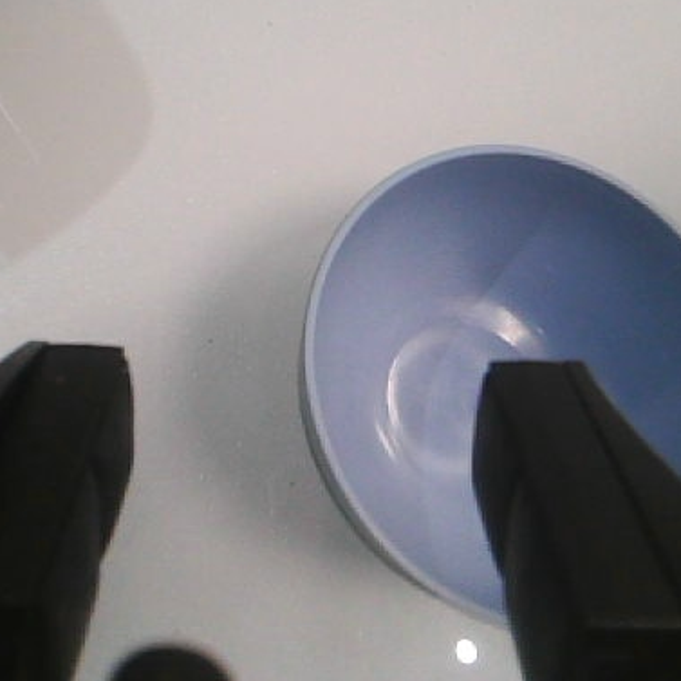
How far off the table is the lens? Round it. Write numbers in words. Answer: thirty-one centimetres
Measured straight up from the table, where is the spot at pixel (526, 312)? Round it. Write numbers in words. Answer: two centimetres
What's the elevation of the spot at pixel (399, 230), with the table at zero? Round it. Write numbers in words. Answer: five centimetres
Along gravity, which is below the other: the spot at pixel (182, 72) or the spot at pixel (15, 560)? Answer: the spot at pixel (182, 72)
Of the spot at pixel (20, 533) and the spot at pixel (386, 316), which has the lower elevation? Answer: the spot at pixel (386, 316)
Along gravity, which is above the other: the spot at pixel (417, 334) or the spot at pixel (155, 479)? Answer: the spot at pixel (417, 334)
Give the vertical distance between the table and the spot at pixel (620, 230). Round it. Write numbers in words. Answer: five centimetres
